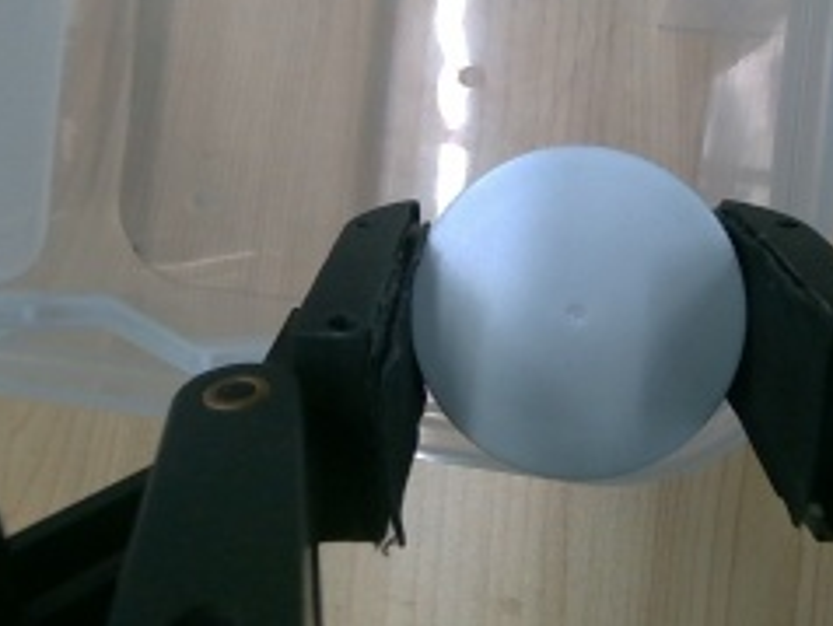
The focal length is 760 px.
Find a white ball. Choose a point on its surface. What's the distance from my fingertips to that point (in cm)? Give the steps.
Where the fingertips would meet: pixel (555, 271), depth ≈ 11.4 cm
White ball: pixel (579, 302), depth ≈ 8.8 cm
Ahead = object depth - fingertip depth = 8.8 - 11.4 = -2.6 cm
Right of the fingertips ≈ 0.1 cm
Down from the fingertips ≈ 0.2 cm
Straight-line distance = √(ahead² + right² + down²) = √((-2.6)² + 0.1² + 0.2²) = 2.6 cm
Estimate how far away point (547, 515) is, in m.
0.225
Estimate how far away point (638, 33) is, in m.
0.219
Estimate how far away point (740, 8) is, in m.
0.216
